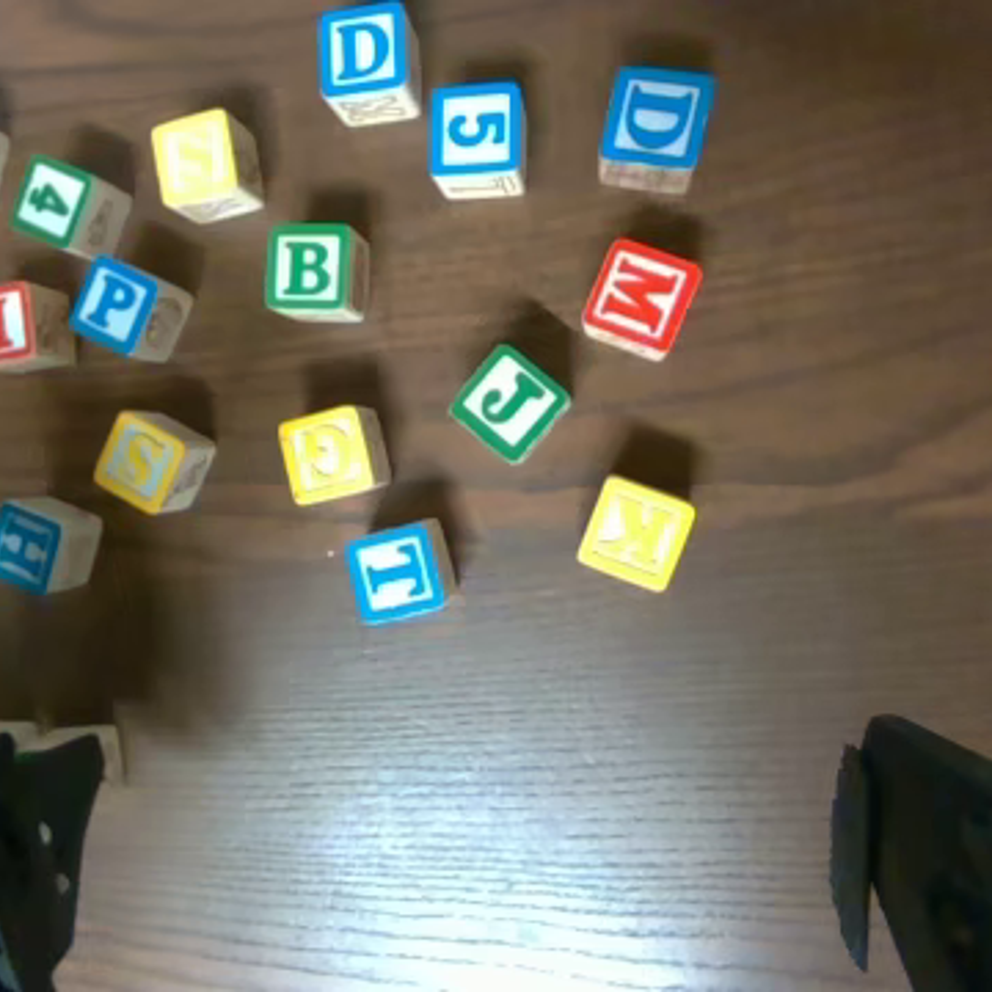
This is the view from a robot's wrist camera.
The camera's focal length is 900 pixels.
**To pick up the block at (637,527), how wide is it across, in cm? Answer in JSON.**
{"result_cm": 3.0}

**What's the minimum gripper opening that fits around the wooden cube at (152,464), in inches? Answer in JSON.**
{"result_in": 1.5}

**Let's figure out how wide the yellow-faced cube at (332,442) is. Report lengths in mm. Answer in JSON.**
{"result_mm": 34}

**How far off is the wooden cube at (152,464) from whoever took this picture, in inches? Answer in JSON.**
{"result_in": 13.2}

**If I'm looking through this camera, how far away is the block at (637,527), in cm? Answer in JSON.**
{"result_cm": 29.1}

